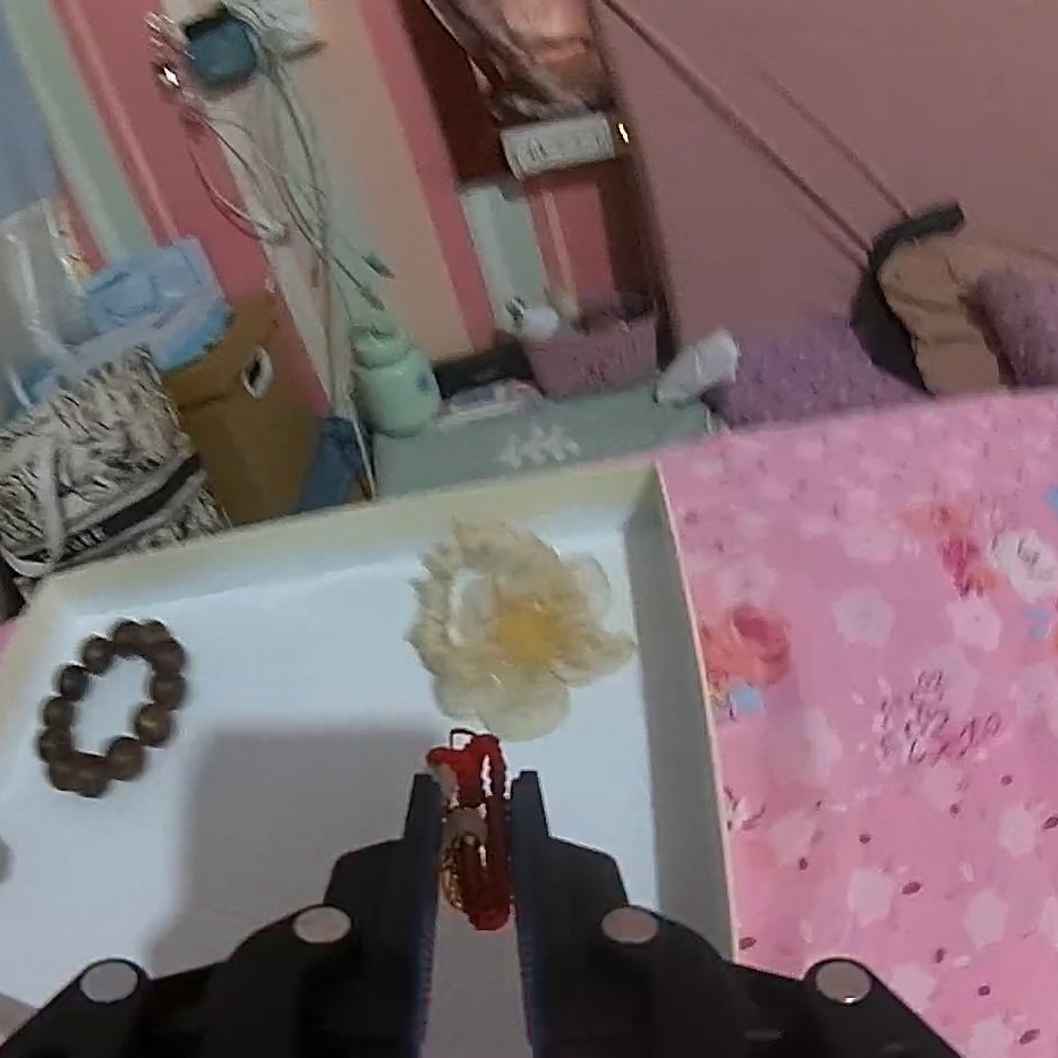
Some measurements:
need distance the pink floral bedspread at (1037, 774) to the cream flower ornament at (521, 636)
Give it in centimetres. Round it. 18 centimetres
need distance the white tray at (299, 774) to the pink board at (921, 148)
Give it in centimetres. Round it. 106 centimetres
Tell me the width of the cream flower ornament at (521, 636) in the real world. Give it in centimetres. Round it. 7 centimetres
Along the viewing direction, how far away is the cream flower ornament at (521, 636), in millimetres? 240 millimetres
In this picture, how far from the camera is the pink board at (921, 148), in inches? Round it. 26 inches
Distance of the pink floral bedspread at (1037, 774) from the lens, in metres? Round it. 0.16 metres
